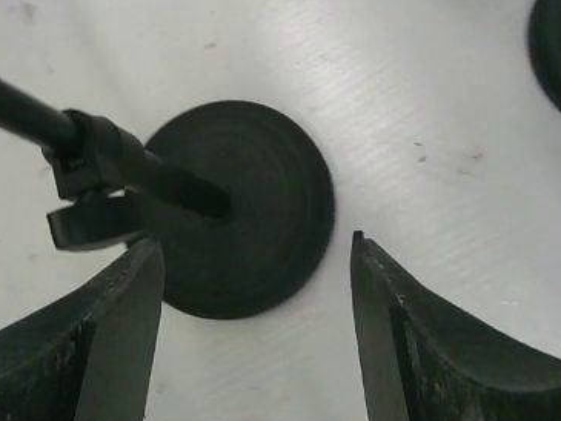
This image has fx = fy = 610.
For this image, determine the depth of the spot at pixel (197,334). (in centimetres)
Answer:
roughly 31.8 centimetres
Give me the depth of the spot at pixel (215,189). (in centimetres)
Answer:
roughly 29.3 centimetres
how far away is the spot at pixel (338,60) from the camera in this shot
(in centimetres)
Answer:
roughly 32.2 centimetres
What's the distance to the spot at pixel (169,132) from the camera position? (in centimetres)
Answer:
roughly 32.4 centimetres
Let me know the depth of the spot at pixel (321,306). (in centimetres)
Answer:
roughly 30.5 centimetres
For this image, determine the depth of the spot at pixel (441,74). (in centimetres)
Answer:
roughly 30.7 centimetres
